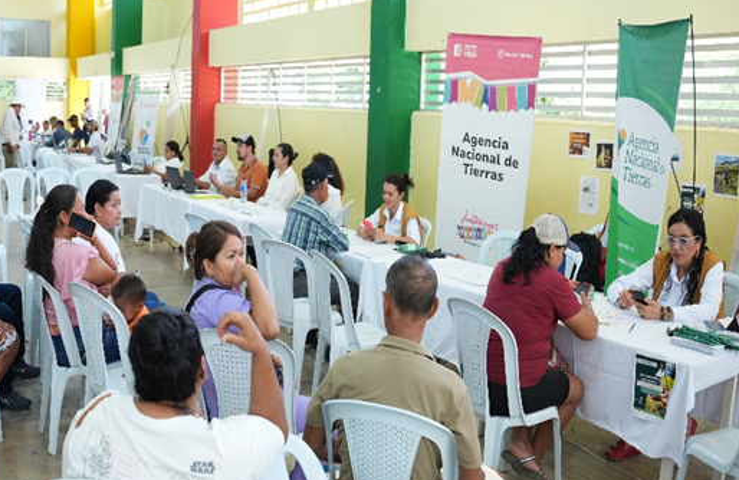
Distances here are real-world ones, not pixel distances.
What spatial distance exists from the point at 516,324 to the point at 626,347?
43cm

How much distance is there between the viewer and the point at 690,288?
382 cm

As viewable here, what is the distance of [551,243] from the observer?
3.25 m

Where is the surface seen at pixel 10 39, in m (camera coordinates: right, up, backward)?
(-9.04, 5.05, -19.34)

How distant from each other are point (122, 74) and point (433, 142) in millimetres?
10243

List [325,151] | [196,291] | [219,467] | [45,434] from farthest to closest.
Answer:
1. [325,151]
2. [45,434]
3. [196,291]
4. [219,467]

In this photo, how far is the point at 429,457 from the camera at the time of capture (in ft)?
6.97

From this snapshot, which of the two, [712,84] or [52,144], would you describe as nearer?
[712,84]

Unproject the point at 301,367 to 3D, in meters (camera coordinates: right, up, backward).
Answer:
(-0.38, -0.70, -4.40)

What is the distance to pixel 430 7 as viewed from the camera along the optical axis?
6939mm

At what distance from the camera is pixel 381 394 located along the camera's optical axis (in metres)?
2.15

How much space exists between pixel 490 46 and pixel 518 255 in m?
2.51

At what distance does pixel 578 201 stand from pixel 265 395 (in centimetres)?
427

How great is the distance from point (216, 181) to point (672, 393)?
5712 millimetres

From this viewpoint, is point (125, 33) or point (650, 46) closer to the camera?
point (650, 46)

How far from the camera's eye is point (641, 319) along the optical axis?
3.67 m

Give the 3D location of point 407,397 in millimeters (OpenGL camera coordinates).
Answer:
(97, -413, -2130)

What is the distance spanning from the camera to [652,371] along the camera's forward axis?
10.4 feet

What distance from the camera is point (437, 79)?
7.39 meters

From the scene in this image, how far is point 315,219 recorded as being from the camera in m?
4.71

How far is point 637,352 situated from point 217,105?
9237 millimetres

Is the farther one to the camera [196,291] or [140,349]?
[196,291]

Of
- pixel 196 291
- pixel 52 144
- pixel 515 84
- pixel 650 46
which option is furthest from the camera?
pixel 52 144
